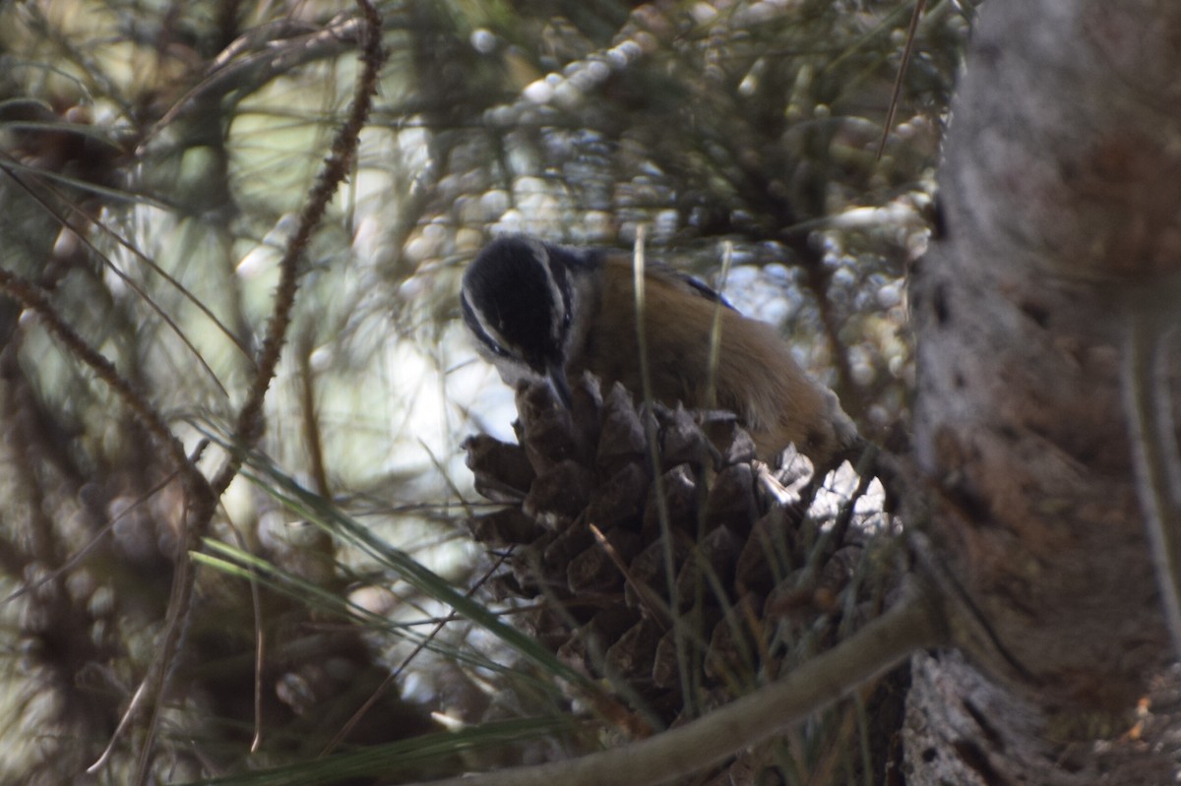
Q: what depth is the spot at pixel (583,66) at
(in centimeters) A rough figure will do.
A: 41
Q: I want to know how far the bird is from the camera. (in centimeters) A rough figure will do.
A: 42
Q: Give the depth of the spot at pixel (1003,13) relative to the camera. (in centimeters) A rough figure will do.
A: 22
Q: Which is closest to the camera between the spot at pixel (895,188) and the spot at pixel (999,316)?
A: spot at pixel (999,316)
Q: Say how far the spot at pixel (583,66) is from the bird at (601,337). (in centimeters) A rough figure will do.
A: 7
